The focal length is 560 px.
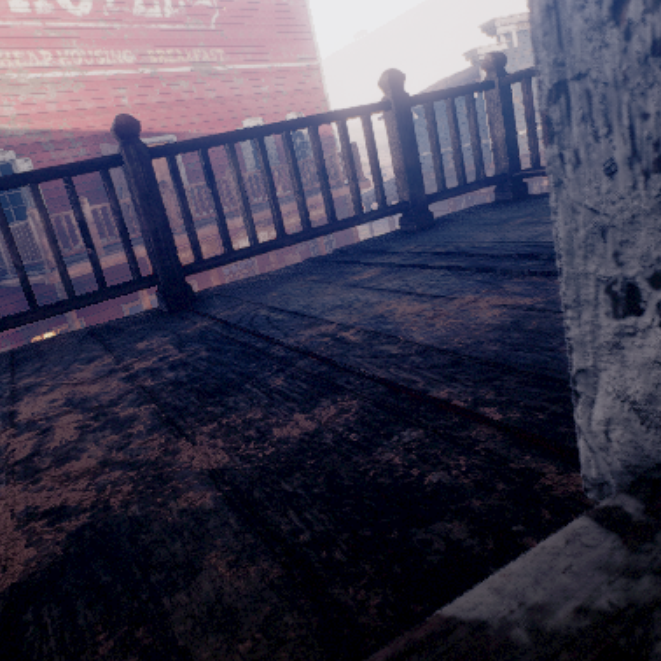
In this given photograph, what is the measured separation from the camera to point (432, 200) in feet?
13.8

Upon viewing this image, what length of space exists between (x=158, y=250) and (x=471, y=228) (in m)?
1.98

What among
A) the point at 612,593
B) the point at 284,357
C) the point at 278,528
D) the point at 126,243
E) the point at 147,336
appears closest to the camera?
the point at 612,593

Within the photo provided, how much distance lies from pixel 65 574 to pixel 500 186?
4.40m

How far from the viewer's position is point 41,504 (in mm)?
1251

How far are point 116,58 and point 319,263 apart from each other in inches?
528

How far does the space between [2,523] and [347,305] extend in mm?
1574

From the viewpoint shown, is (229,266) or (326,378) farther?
(229,266)

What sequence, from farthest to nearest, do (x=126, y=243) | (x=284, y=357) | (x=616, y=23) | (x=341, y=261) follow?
(x=341, y=261) → (x=126, y=243) → (x=284, y=357) → (x=616, y=23)

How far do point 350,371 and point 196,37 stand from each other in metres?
17.1

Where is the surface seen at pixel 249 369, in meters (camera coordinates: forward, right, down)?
(1.93, -0.28, 0.14)

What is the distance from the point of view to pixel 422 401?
55.2 inches

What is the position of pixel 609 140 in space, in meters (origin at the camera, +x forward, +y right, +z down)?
(0.56, 0.27, -0.18)

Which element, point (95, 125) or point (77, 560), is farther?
point (95, 125)

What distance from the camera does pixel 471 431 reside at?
47.8 inches

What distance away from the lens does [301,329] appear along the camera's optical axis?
7.26 feet

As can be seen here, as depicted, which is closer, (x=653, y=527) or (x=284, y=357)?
(x=653, y=527)

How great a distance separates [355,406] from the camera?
1454mm

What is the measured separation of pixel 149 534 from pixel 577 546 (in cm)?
80

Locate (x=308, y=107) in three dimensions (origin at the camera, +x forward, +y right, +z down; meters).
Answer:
(19.55, -0.80, -7.81)

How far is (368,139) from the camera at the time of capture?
391 centimetres

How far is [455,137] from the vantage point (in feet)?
14.0

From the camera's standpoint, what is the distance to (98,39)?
1375 cm
